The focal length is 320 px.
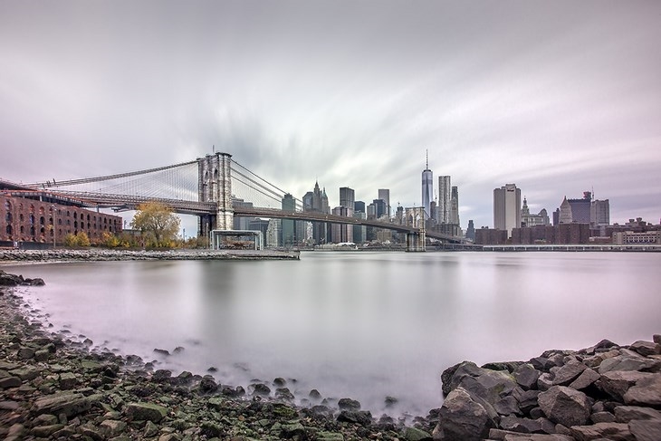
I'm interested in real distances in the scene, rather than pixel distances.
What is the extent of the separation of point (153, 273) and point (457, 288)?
79.4ft

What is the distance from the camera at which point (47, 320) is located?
1055 cm

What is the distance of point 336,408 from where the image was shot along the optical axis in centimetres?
523

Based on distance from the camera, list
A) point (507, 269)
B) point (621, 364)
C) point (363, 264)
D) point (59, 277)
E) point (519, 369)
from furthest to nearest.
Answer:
point (363, 264) → point (507, 269) → point (59, 277) → point (519, 369) → point (621, 364)

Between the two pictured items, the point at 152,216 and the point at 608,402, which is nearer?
the point at 608,402

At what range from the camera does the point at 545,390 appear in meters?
4.55

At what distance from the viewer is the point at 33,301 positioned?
537 inches

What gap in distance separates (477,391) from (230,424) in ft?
12.0

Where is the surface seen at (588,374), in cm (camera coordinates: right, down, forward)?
(353, 211, 435)

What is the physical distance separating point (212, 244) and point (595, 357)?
59308mm

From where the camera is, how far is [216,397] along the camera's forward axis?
16.8 ft

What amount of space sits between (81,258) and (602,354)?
5212 cm

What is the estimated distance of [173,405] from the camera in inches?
181

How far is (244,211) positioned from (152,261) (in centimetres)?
2083

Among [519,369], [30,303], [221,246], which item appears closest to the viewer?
[519,369]

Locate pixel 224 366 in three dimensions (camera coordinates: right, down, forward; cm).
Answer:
(-237, 324, 707)

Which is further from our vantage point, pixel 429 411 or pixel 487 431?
pixel 429 411

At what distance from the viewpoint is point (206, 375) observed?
6.30 meters

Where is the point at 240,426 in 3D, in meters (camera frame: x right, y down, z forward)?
(-1.19, 2.71, 4.20)

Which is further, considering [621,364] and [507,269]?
[507,269]

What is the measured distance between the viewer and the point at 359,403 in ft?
17.8

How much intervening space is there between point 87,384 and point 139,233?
63264 mm

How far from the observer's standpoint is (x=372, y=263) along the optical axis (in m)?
52.8
